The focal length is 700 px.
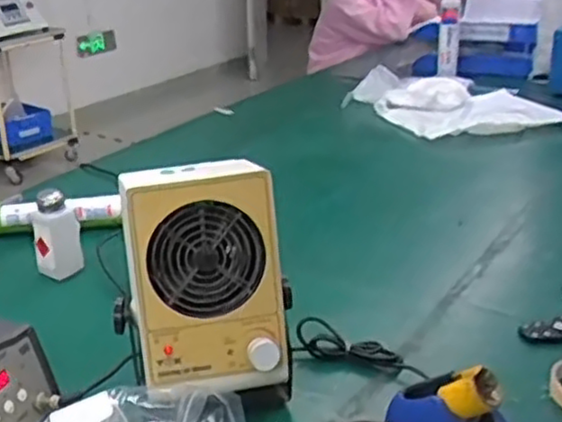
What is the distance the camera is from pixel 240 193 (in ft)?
2.12

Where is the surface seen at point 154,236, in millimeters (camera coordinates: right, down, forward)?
(-122, 24, 648)

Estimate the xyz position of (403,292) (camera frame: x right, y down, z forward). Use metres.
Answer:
(0.147, 0.103, 0.953)

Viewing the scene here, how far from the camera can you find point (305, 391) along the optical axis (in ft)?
2.47

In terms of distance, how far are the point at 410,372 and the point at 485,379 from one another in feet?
0.48

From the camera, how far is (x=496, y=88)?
72.25 inches

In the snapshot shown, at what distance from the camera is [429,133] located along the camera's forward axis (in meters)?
1.49

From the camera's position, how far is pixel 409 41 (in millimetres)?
2150

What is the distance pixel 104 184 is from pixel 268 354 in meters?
0.79

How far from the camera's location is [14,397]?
0.66 m

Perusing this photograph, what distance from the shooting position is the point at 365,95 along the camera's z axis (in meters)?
1.71

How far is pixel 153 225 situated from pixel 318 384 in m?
0.26

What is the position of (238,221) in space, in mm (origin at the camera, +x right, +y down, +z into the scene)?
(-44, 9, 655)

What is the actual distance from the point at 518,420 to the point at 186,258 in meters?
0.34

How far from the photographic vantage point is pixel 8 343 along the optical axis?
66.5 centimetres

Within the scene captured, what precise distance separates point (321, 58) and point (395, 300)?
1759 mm

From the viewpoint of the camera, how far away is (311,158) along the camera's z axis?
1435 mm
